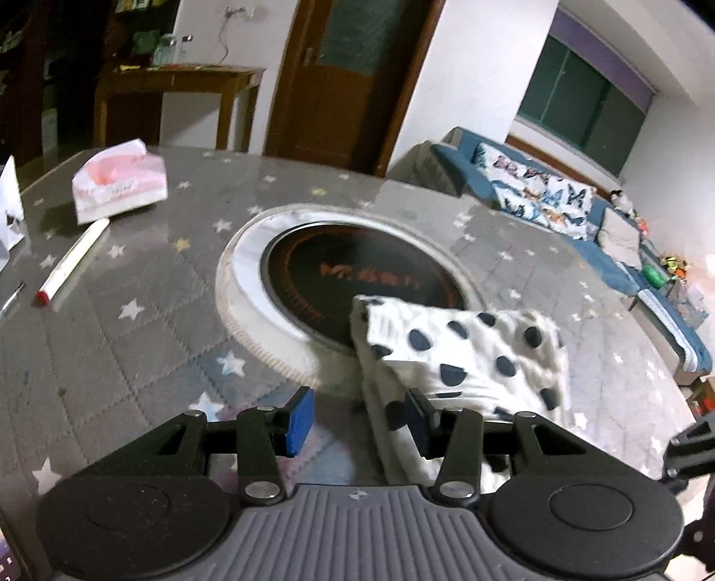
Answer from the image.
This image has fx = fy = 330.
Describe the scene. A black gripper reaches over a table with a grey star-patterned cover and a round black panel set into it. A spotted cloth, a pink pack and a marker lie on the table. Behind it are a sofa, a wooden door and a small wooden table.
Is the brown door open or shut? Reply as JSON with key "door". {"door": "shut"}
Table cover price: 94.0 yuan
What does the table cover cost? 94.0 yuan
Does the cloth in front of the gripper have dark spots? Yes, the white cloth has dark spots.
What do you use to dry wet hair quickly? A hair dryer
depth check: the pink tissue pack at pixel [119, 186] beyond the blue sofa at pixel [581, 224]? no
